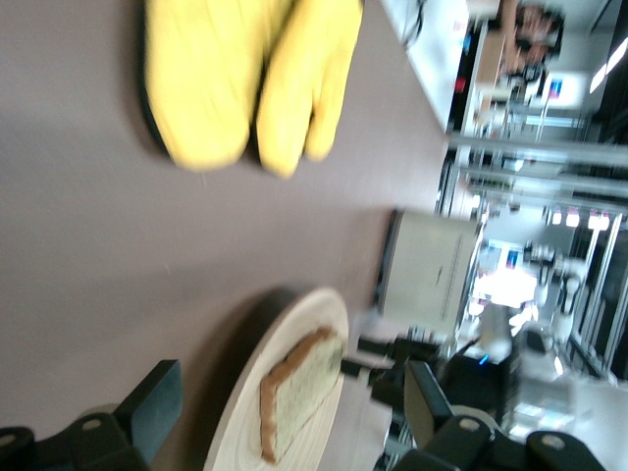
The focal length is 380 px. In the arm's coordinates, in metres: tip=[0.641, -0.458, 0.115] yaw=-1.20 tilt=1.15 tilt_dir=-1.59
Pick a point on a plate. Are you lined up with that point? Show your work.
Plate: pixel (228, 442)
Spot straight below the gripper: (103, 313)
Error right in the picture ≈ 0.043 m
Error up in the picture ≈ -0.143 m
Picture right, in the arm's axes = (cos(yaw), sin(yaw)) = (cos(-1.20), sin(-1.20)) = (0.362, -0.932)
Picture up, in the arm's axes = (-sin(yaw), cos(yaw)) = (0.932, 0.362)
Move = error right · picture right + error up · picture up = 0.043 · (0.362, -0.932) + (-0.143) · (0.932, 0.362) = (-0.118, -0.092) m
Goal = tip + move = (0.641, -0.458) + (-0.118, -0.092) = (0.523, -0.550) m
Length of the move = √((-0.118)² + (-0.092)²) = 0.150 m
Lined up (within 0.02 m)? 0.150 ≥ 0.02, so no
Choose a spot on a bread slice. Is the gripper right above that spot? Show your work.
Bread slice: pixel (299, 382)
Spot straight below the gripper: (103, 313)
Error right in the picture ≈ 0.152 m
Error up in the picture ≈ -0.180 m
Picture right, in the arm's axes = (cos(yaw), sin(yaw)) = (cos(-1.20), sin(-1.20)) = (0.362, -0.932)
Picture up, in the arm's axes = (-sin(yaw), cos(yaw)) = (0.932, 0.362)
Move = error right · picture right + error up · picture up = 0.152 · (0.362, -0.932) + (-0.180) · (0.932, 0.362) = (-0.113, -0.207) m
Goal = tip + move = (0.641, -0.458) + (-0.113, -0.207) = (0.528, -0.665) m
Length of the move = √((-0.113)² + (-0.207)²) = 0.236 m
Lined up (within 0.02 m)? 0.236 ≥ 0.02, so no
